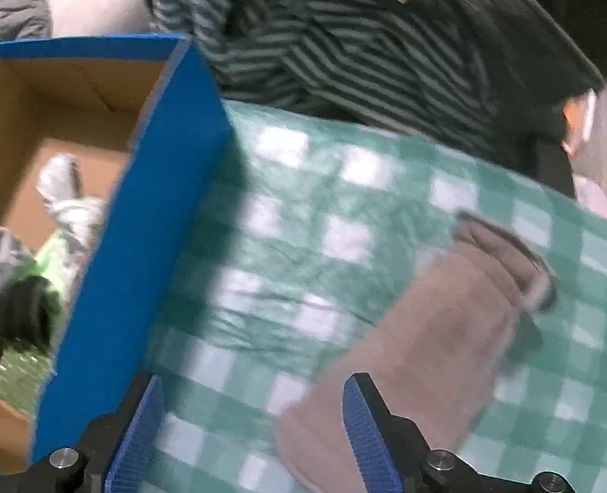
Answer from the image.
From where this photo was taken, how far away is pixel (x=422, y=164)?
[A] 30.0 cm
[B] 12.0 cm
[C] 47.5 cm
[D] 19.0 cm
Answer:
[A]
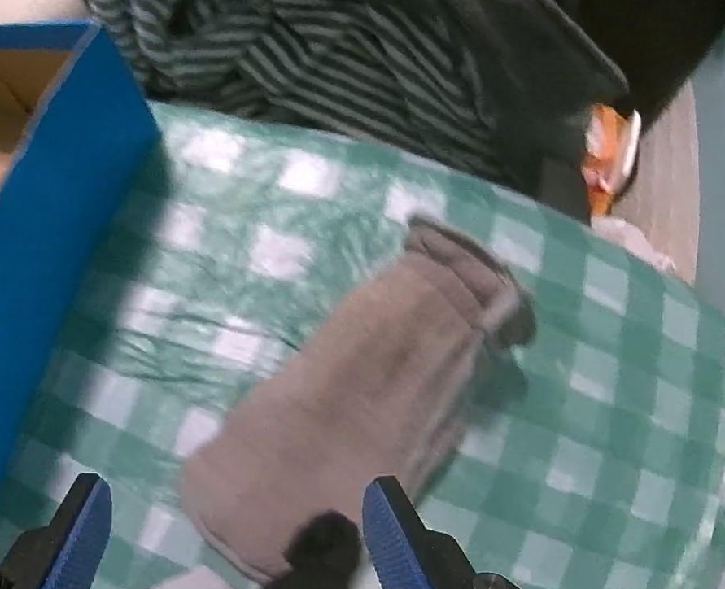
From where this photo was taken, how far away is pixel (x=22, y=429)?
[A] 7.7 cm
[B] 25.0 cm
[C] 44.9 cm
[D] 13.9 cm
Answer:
[B]
